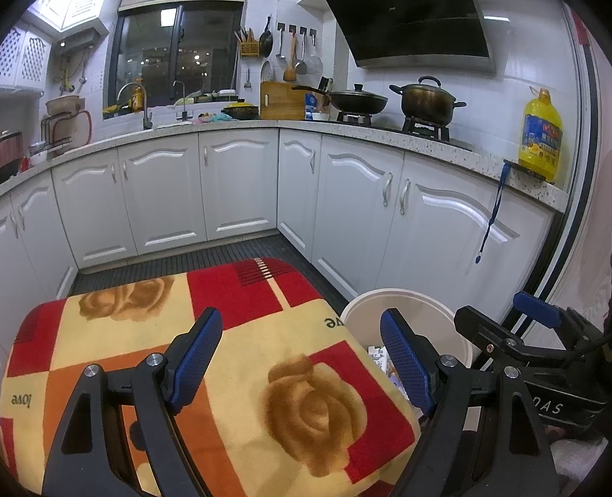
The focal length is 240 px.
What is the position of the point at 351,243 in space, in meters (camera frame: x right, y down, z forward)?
(0.178, -0.020, 0.940)

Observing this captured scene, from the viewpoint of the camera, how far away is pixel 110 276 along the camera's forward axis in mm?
1083

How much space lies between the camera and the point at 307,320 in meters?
0.322

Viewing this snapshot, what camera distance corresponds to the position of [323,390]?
0.230 meters

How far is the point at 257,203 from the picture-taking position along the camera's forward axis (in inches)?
57.62

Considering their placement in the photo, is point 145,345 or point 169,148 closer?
point 145,345

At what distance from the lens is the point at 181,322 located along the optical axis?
0.963 feet

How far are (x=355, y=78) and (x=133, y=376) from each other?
1843 millimetres

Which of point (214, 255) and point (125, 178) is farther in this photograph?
point (214, 255)

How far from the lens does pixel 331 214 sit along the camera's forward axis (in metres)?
1.024

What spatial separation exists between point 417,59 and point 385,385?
1.368 meters

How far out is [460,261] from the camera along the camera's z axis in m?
0.529

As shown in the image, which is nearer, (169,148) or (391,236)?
(391,236)

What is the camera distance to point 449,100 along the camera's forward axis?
2.198 ft

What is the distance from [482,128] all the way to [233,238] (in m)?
1.532

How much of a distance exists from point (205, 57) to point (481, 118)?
191.2 cm

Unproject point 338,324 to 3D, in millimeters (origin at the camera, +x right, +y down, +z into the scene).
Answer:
(45, 104, 322)

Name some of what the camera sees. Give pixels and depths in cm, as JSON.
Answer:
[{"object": "rose-patterned blanket", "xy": [234, 387], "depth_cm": 22.3}]
